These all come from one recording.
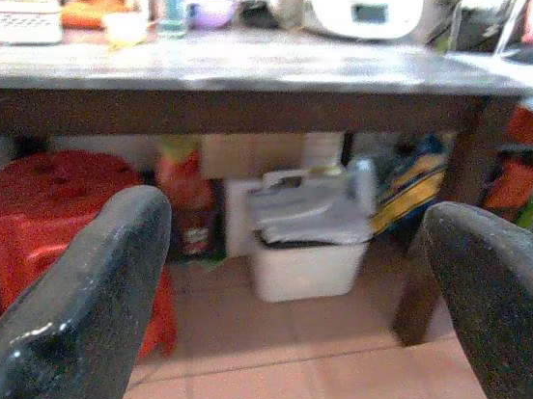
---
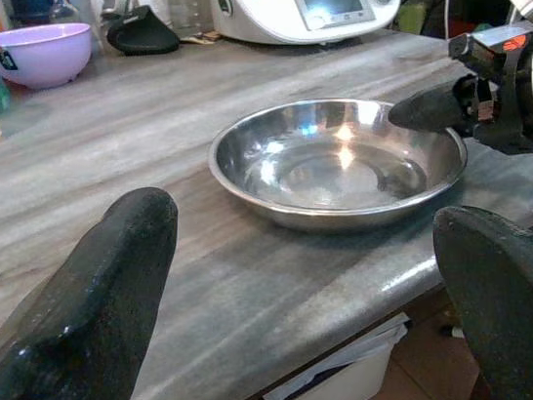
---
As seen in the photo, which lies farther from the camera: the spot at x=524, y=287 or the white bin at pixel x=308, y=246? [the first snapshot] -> white bin at pixel x=308, y=246
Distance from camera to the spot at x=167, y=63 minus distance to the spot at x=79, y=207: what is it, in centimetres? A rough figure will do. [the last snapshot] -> 29
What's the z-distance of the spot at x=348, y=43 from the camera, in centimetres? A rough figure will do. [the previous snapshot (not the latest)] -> 85
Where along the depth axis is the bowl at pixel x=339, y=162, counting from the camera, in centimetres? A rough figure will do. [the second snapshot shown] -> 27
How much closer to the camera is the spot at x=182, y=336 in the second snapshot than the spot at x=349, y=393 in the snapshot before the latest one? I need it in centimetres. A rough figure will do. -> 72
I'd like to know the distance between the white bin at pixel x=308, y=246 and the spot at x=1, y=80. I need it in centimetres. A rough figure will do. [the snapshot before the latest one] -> 72
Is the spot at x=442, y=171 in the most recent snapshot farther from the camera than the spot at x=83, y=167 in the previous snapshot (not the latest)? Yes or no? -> No
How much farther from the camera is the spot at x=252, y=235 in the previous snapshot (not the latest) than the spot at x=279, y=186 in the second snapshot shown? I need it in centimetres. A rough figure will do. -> 74
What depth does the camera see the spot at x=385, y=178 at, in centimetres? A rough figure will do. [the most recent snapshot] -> 25
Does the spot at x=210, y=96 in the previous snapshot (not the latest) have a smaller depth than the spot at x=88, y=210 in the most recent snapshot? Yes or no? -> No
